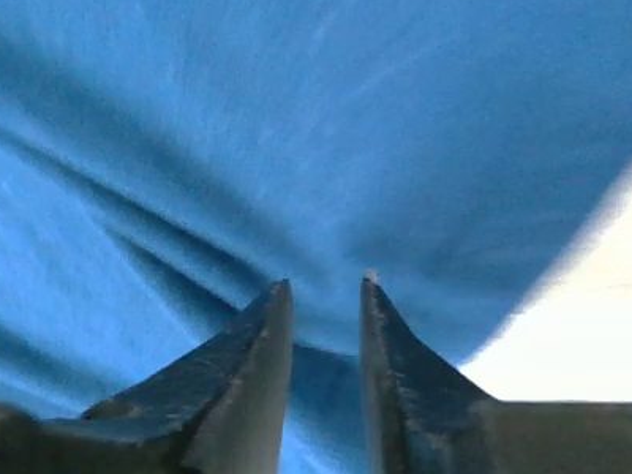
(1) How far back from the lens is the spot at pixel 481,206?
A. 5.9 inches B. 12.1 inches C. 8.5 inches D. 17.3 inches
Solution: A.
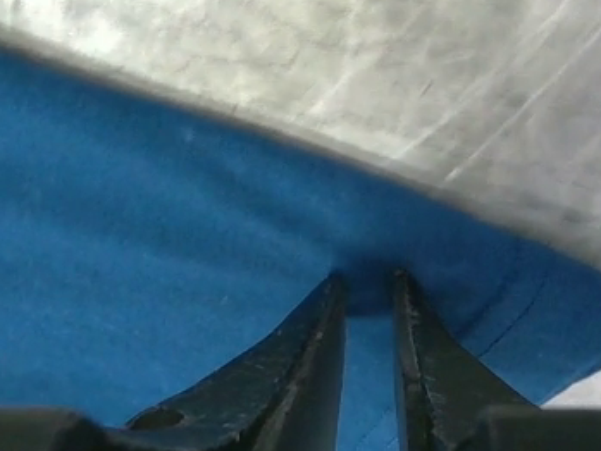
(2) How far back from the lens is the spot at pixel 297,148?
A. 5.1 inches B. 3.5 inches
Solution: A.
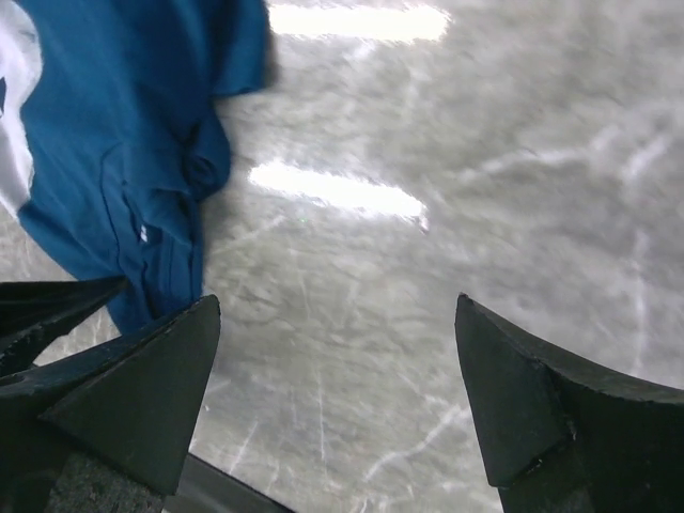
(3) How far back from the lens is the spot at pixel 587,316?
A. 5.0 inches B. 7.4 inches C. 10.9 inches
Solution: B.
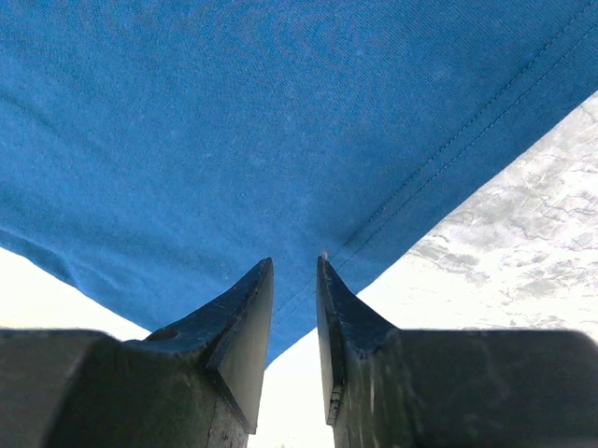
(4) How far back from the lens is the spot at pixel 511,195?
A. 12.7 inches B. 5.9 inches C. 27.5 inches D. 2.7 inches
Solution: B.
